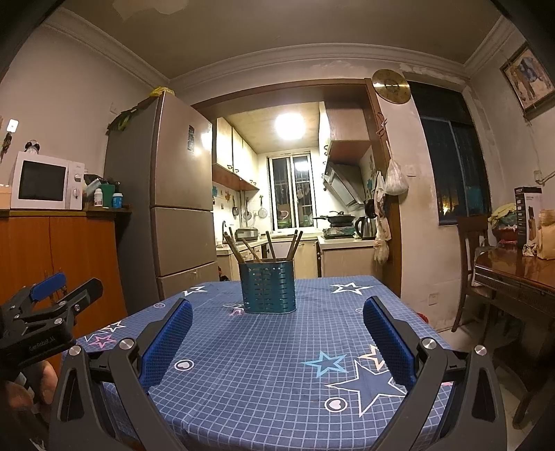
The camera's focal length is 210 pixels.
### What's the distance to the table at pixel (277, 347) from the camera position? Don't use digits.
Fourteen inches.

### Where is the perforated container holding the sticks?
It is on the table with the blue star-patterned cover.

### distance from camera to the spot at (441, 334)? Don't use digits.
Forty-nine inches.

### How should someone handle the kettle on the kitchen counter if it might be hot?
Hold it by its handle and keep it upright so that nothing hot spills.

### hey which is further back, the spot at (245, 370) or the spot at (304, 239)
The spot at (304, 239).

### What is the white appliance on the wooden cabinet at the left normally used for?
It is a microwave, normally used for heating food.

### Please determine whether the spot at (159, 162) is closer to the camera than the spot at (200, 78).
Yes.

